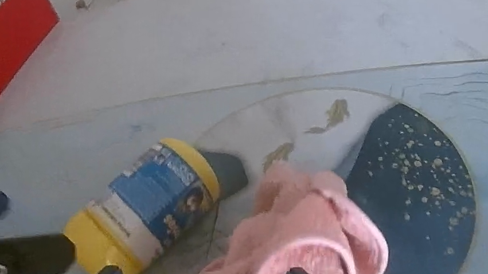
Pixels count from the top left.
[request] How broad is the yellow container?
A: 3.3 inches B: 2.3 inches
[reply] B
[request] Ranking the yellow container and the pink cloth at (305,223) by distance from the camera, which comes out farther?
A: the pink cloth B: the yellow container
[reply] B
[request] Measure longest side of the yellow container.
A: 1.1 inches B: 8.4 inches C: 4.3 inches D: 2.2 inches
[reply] C
